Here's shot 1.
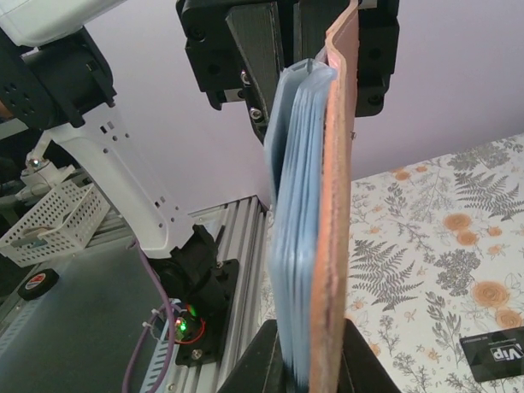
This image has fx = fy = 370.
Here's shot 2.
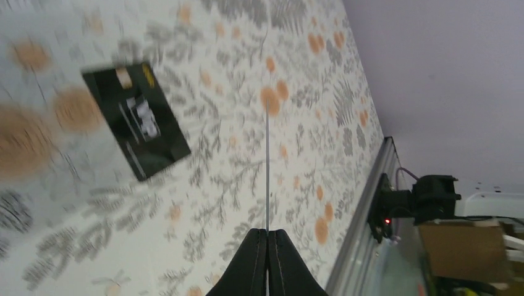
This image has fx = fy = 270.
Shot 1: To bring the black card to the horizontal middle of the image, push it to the left.
